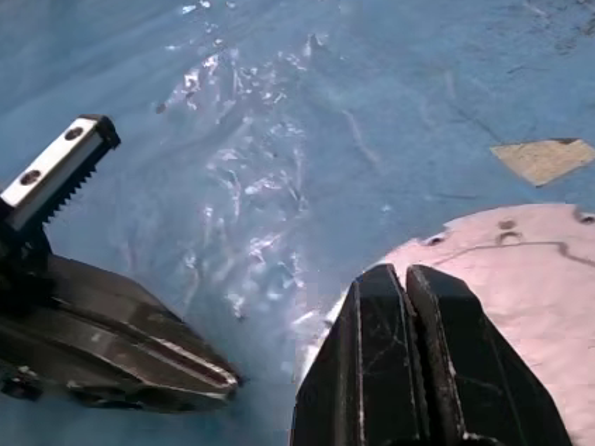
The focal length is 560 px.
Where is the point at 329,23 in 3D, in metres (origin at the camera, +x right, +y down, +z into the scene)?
(0.019, -0.116, 0.322)

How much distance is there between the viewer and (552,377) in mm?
99

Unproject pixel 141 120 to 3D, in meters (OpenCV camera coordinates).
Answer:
(-0.092, -0.061, 0.336)

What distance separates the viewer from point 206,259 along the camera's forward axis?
22.4 cm

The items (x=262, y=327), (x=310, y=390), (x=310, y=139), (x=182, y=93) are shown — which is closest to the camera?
(x=310, y=390)

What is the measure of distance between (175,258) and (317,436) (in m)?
0.180

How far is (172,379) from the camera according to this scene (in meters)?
0.144

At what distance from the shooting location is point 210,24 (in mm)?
398

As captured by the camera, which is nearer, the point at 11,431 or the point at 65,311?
the point at 65,311

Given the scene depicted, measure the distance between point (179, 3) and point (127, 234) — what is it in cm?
26.9

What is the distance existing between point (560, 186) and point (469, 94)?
6.7 centimetres

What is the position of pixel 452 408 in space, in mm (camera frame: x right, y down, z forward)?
(17, 21, 61)

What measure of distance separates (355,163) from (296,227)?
3.7 cm

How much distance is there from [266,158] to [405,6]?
12.5 centimetres

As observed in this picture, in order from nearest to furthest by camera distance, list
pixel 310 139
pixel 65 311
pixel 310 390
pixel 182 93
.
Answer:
1. pixel 310 390
2. pixel 65 311
3. pixel 310 139
4. pixel 182 93

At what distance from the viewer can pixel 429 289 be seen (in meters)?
0.087

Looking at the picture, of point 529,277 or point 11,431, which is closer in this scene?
point 529,277

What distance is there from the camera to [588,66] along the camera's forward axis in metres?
0.210

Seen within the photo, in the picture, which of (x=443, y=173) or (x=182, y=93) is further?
(x=182, y=93)

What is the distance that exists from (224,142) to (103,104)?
14.2cm

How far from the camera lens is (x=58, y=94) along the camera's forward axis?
1.395ft

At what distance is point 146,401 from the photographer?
152 mm

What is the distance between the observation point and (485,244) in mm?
131
